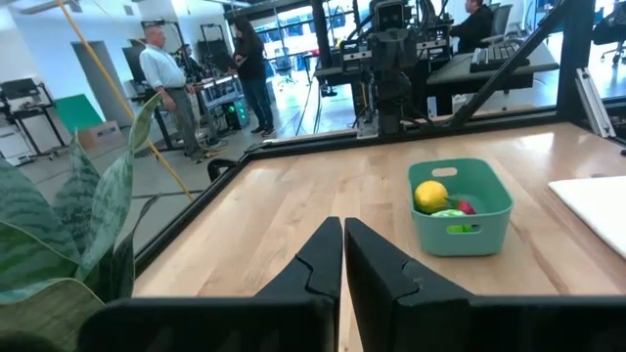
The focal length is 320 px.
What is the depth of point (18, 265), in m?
0.153
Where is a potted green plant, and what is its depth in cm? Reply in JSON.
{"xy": [66, 268], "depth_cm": 16.8}
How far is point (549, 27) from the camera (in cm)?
59.3
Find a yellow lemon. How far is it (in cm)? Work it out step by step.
Pixel: (431, 194)
Endpoints: (415, 199), (446, 193)
Size in pixels = √((446 − 415)² + (199 − 193)²) = 32 px
Actual size ≈ 4.1 cm
Distance = focal length × actual size / size in pixels = 320 × 4.1 / 32 = 41.0 cm
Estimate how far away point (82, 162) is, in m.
0.226
